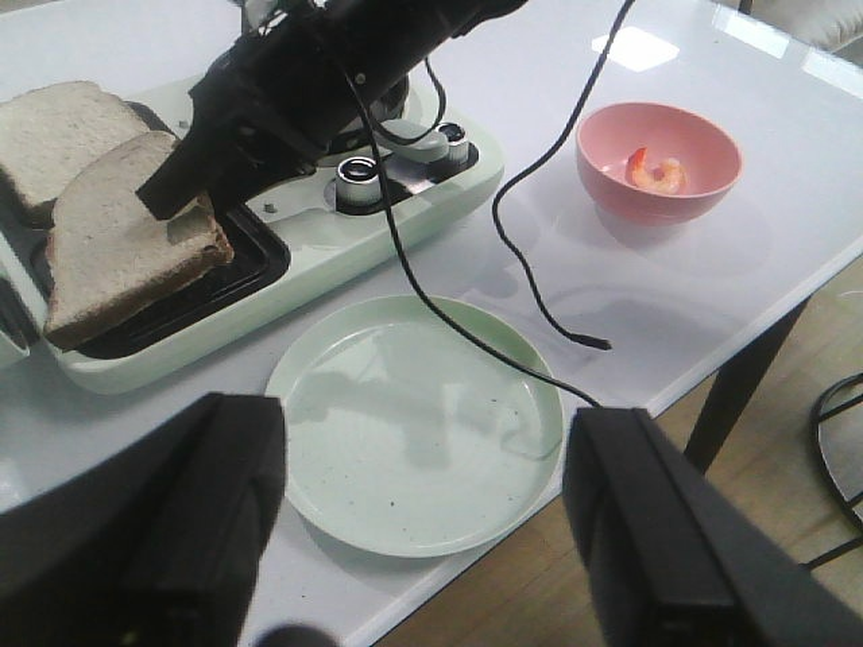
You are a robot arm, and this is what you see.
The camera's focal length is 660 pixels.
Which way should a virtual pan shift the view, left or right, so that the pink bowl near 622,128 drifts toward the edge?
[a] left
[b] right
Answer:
a
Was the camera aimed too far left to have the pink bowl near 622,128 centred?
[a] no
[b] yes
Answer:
b
